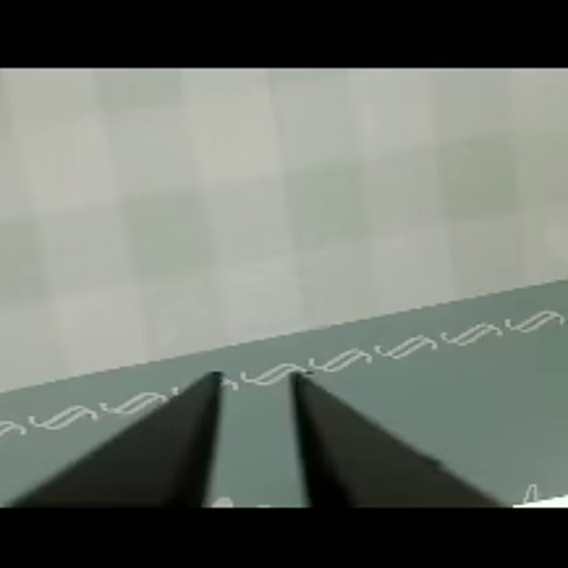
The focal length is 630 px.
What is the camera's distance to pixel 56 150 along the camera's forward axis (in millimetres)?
289

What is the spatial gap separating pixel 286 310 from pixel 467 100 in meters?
0.137

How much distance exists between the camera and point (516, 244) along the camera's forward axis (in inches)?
12.97

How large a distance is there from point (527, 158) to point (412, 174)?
6.1 cm

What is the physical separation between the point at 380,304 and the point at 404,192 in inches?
2.27

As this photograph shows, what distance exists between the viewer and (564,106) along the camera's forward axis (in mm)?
324

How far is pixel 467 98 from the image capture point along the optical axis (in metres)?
0.316

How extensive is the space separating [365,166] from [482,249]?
0.249 ft

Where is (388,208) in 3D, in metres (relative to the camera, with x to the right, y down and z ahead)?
(0.052, -0.038, 0.317)

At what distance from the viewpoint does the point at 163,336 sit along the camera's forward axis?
0.307 meters

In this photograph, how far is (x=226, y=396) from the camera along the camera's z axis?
1.033 feet

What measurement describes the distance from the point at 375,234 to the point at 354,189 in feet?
0.081

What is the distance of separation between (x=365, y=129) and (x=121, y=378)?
17.1 centimetres

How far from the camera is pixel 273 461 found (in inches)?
12.70

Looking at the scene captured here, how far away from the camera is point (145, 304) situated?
0.997ft

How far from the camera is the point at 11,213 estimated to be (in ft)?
0.950

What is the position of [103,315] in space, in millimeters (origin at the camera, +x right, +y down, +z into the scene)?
(-87, 15, 301)

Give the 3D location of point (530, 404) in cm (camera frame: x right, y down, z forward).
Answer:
(13.2, 6.5, 34.1)
